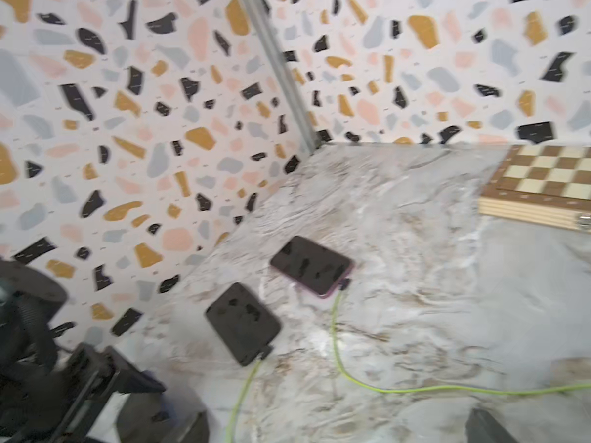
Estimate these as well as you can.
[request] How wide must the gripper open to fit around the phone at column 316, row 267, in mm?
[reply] around 66 mm
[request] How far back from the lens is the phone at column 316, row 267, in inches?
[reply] around 19.9 in
